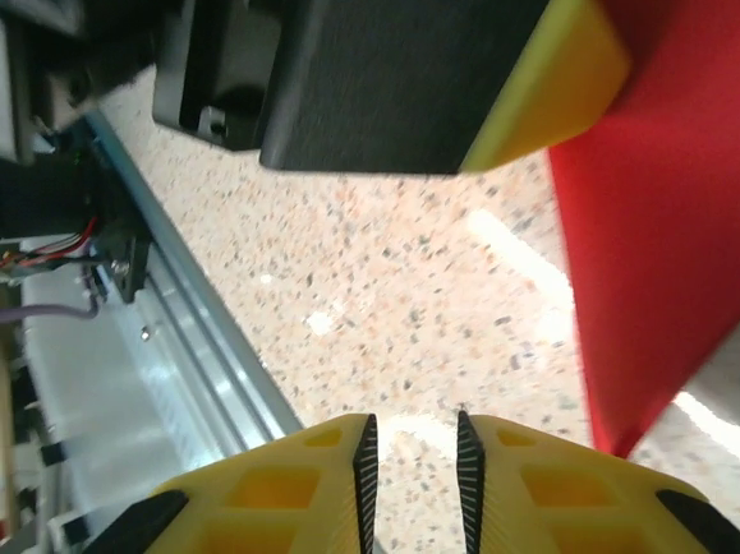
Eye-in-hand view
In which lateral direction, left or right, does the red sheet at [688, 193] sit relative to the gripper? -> right
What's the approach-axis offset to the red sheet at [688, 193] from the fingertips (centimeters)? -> 2.8
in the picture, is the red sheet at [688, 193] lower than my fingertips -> no
